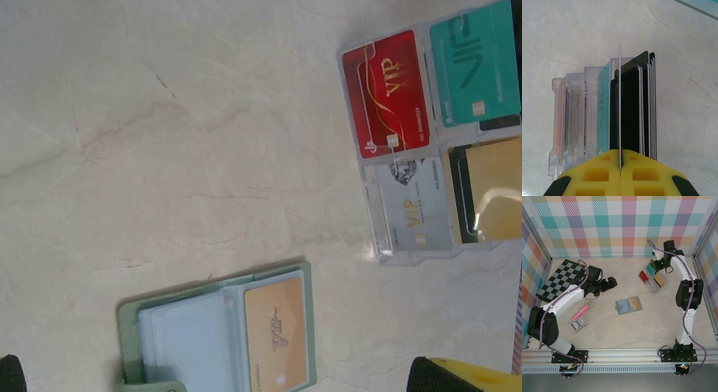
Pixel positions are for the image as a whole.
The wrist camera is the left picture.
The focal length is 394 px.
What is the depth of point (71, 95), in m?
0.215
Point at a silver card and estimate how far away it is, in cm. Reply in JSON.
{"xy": [414, 204], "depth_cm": 34.8}
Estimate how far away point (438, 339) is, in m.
0.443
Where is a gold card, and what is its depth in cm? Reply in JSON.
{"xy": [277, 336], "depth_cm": 29.3}
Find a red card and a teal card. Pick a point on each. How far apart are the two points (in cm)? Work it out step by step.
Red card: at (388, 94), depth ≈ 32.2 cm
Teal card: at (473, 64), depth ≈ 31.4 cm
Offset across the image ≈ 6.9 cm
Depth offset = 32.2 - 31.4 = 0.8 cm
Straight-line distance = √(offset across the image² + depth offset²) = √(6.9² + 0.8²) = 6.9 cm
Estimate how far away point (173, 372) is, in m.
0.244
